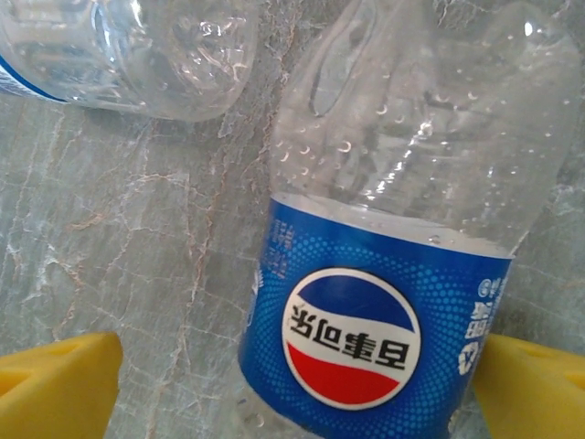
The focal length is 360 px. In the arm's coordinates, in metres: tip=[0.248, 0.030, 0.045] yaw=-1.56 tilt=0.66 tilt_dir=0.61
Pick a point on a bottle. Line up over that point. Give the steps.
Bottle: pixel (332, 354)
Spot straight below the gripper: (297, 351)
Gap right in the image ~ 0.017 m
Gap up in the image ~ 0.007 m
Image right, in the arm's axes = (cos(yaw), sin(yaw)) = (cos(-1.56), sin(-1.56)) = (0.011, -1.000)
Image up, in the arm's axes = (-sin(yaw), cos(yaw)) = (1.000, 0.011)
Move = gap right * image right + gap up * image up = 0.017 * (0.011, -1.000) + 0.007 * (1.000, 0.011) = (0.007, -0.017) m
Goal = tip + move = (0.248, 0.030) + (0.007, -0.017) = (0.255, 0.013) m
Length of the move = sqrt(0.007**2 + (-0.017)**2) = 0.018 m
Already lined up (within 0.02 m)? 0.018 < 0.02, so yes
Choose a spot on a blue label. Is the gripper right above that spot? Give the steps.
Blue label: pixel (368, 325)
Spot straight below the gripper: (297, 351)
Gap right in the image ~ 0.023 m
Gap up in the image ~ 0.013 m
Image right, in the arm's axes = (cos(yaw), sin(yaw)) = (cos(-1.56), sin(-1.56)) = (0.011, -1.000)
Image up, in the arm's axes = (-sin(yaw), cos(yaw)) = (1.000, 0.011)
Move = gap right * image right + gap up * image up = 0.023 * (0.011, -1.000) + 0.013 * (1.000, 0.011) = (0.013, -0.023) m
Goal = tip + move = (0.248, 0.030) + (0.013, -0.023) = (0.261, 0.007) m
Length of the move = sqrt(0.013**2 + (-0.023)**2) = 0.026 m
Lined up (within 0.02 m)? 0.026 >= 0.02, so no
